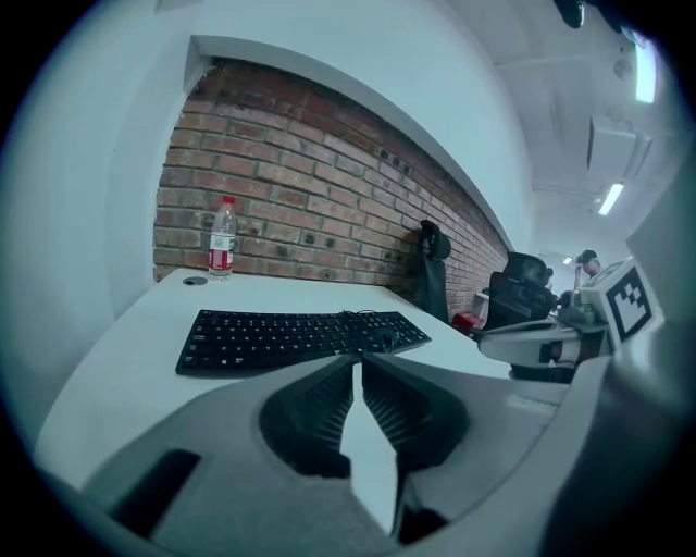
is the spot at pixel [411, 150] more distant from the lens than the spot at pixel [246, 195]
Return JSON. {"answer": true}
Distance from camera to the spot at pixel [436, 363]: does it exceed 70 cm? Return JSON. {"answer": false}
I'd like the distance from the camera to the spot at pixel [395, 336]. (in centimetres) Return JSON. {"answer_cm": 30.1}
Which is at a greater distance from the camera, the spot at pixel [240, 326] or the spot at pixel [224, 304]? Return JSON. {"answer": "spot at pixel [224, 304]"}
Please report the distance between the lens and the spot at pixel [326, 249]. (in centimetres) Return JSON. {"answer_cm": 59.5}
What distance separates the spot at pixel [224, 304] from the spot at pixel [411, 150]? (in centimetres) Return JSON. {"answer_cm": 90.8}
